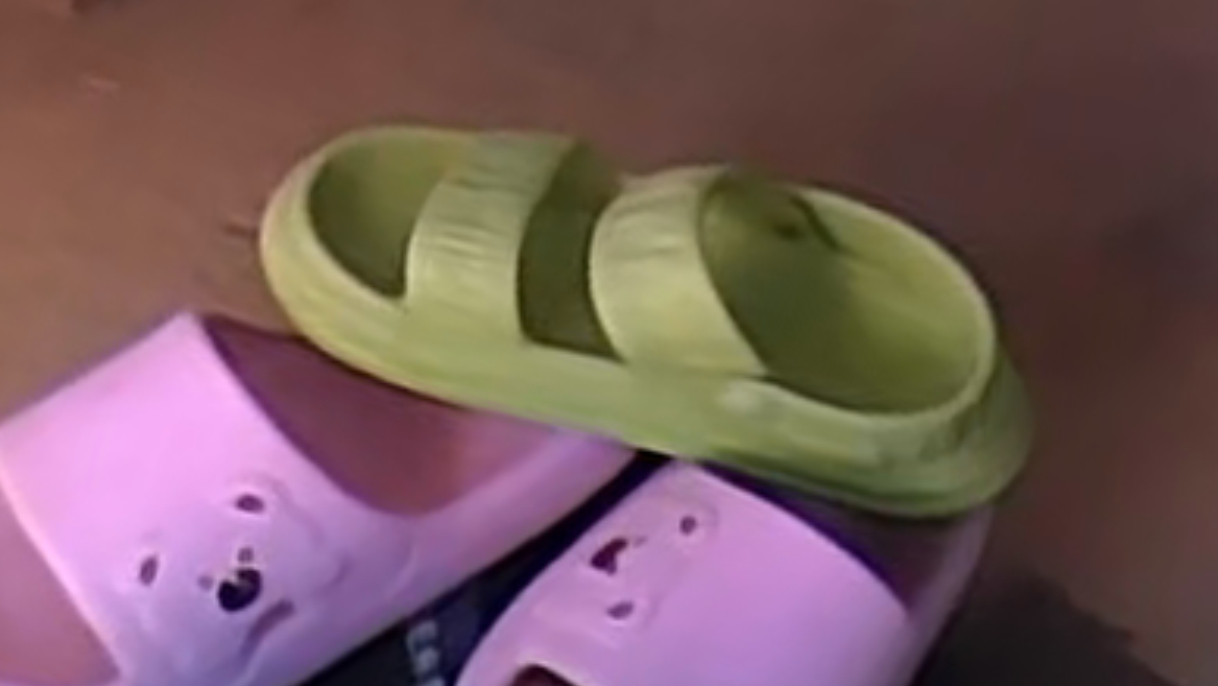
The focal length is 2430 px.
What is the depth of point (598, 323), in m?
0.693
